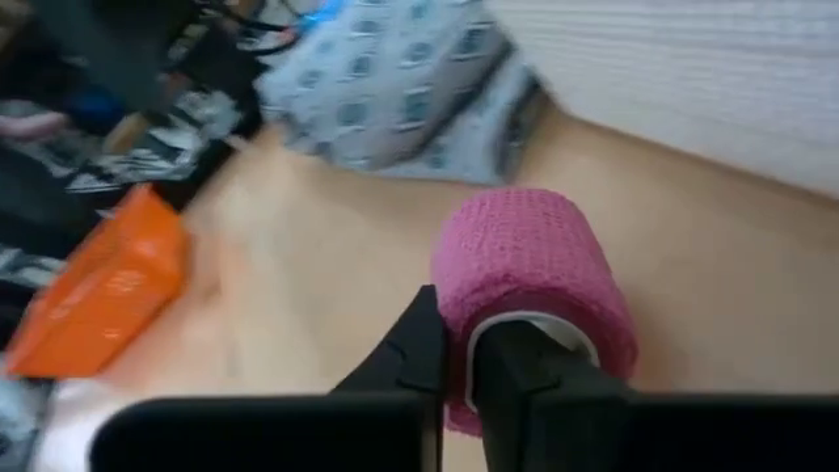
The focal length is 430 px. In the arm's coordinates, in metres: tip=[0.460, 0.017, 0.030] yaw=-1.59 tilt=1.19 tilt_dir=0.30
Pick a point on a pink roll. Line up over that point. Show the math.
Pink roll: at (531, 281)
Going straight down, the gripper lands at: (460, 308)
Error right in the picture ≈ 0.026 m
Error up in the picture ≈ -0.012 m (as if seen from straight overhead; perspective puts the point's pixel above the landing spot)
Picture right, in the arm's axes = (cos(yaw), sin(yaw)) = (cos(-1.59), sin(-1.59)) = (-0.019, -1.000)
Picture up, in the arm's axes = (-sin(yaw), cos(yaw)) = (1.000, -0.019)
Move = error right × picture right + error up × picture up = 0.026 × (-0.019, -1.000) + (-0.012) × (1.000, -0.019) = (-0.012, -0.026) m
Target = tip + move = (0.460, 0.017) + (-0.012, -0.026) = (0.448, -0.009) m
Distance to move = √((-0.012)² + (-0.026)²) = 0.029 m
Lined up before the move (within 0.02 m)? 0.029 ≥ 0.02, so no
